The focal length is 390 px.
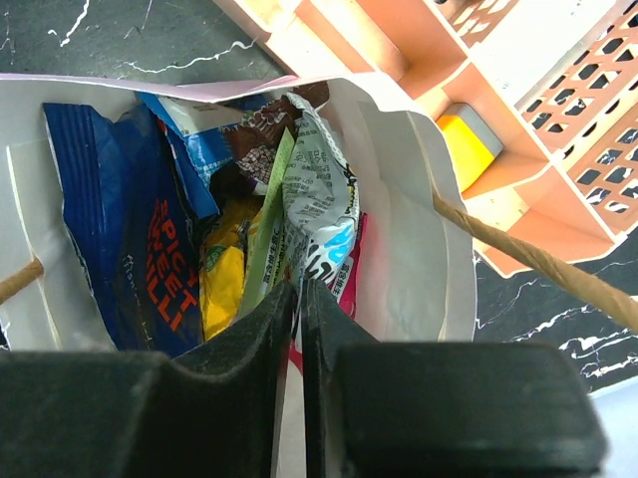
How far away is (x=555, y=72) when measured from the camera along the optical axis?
10.63 inches

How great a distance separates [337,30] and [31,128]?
170mm

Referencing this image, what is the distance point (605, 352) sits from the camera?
40.9 centimetres

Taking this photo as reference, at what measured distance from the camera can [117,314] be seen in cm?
11.9

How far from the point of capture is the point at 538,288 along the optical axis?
0.36 metres

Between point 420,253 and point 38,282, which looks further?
point 420,253

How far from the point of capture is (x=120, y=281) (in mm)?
121

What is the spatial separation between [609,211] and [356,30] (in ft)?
0.69

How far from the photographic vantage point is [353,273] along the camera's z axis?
17.2 centimetres

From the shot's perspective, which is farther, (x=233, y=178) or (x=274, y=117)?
(x=233, y=178)

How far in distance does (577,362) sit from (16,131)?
107mm

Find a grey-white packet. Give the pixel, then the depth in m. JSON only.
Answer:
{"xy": [317, 194], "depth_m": 0.155}

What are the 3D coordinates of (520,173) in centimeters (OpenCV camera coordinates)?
(12.2, -4.2, 23.6)

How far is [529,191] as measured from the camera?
0.969ft

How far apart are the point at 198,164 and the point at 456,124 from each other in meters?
0.16

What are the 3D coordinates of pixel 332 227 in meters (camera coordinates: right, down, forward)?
(0.005, -0.006, 0.146)

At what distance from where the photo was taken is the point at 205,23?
249 millimetres

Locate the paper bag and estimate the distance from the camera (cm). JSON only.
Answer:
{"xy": [409, 220], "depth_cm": 13.9}
